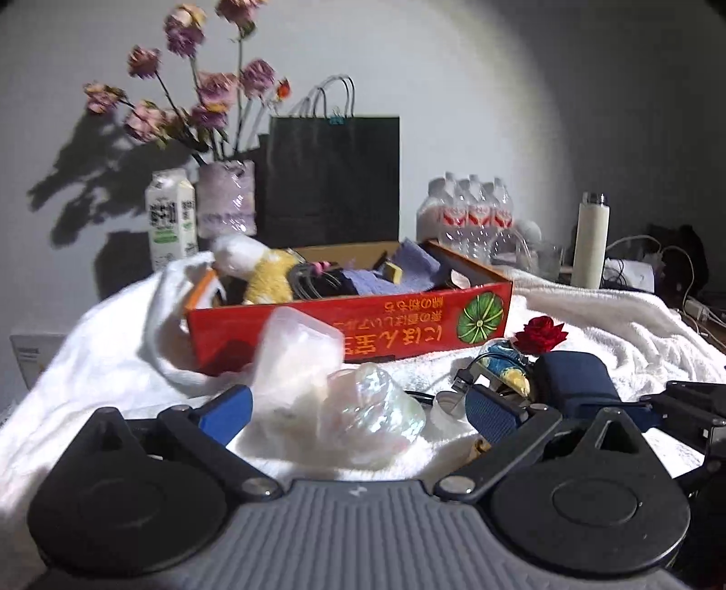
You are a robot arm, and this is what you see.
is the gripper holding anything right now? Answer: No, the jaws are open with nothing gripped between them.
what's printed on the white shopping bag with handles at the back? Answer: The shopping bag with handles is black, not white, and no print is visible on it.
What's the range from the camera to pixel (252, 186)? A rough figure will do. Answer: 58 centimetres
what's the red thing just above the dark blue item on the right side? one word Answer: Rose
